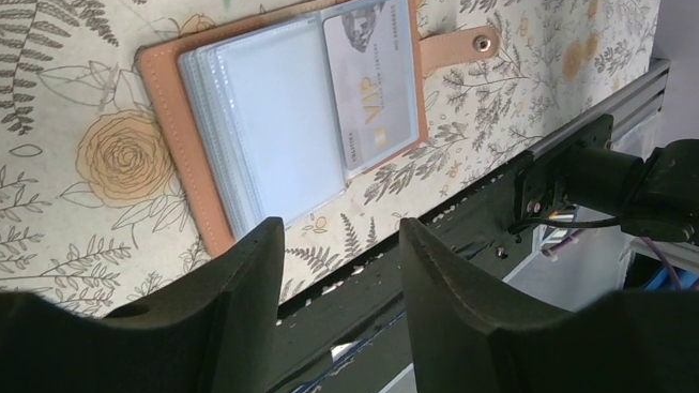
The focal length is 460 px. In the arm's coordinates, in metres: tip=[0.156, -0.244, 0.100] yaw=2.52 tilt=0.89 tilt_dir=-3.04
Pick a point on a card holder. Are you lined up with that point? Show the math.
Card holder: pixel (185, 117)
Where the gripper would land if lowered straight down: (226, 162)
Error right in the image ≈ -0.012 m
Error up in the image ≈ 0.021 m
Image right, in the arm's axes = (cos(yaw), sin(yaw)) = (cos(2.52), sin(2.52)) = (-0.813, 0.582)
Image up, in the arm's axes = (-sin(yaw), cos(yaw)) = (-0.582, -0.813)
Move = error right × image right + error up × image up = -0.012 × (-0.813, 0.582) + 0.021 × (-0.582, -0.813) = (-0.002, -0.024) m
New position = tip + move = (0.156, -0.244) + (-0.002, -0.024) = (0.154, -0.268) m
Length of the move = √((-0.002)² + (-0.024)²) = 0.024 m
Lined up (within 0.02 m)? 0.024 ≥ 0.02, so no
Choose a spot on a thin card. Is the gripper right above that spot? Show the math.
Thin card: pixel (371, 61)
Where the gripper would land if lowered straight down: (226, 162)
Error right in the image ≈ 0.093 m
Error up in the image ≈ 0.036 m
Image right, in the arm's axes = (cos(yaw), sin(yaw)) = (cos(2.52), sin(2.52)) = (-0.813, 0.582)
Image up, in the arm's axes = (-sin(yaw), cos(yaw)) = (-0.582, -0.813)
Move = error right × image right + error up × image up = 0.093 × (-0.813, 0.582) + 0.036 × (-0.582, -0.813) = (-0.097, 0.025) m
New position = tip + move = (0.156, -0.244) + (-0.097, 0.025) = (0.059, -0.219) m
Length of the move = √((-0.097)² + 0.025²) = 0.100 m
Lined up (within 0.02 m)? 0.100 ≥ 0.02, so no
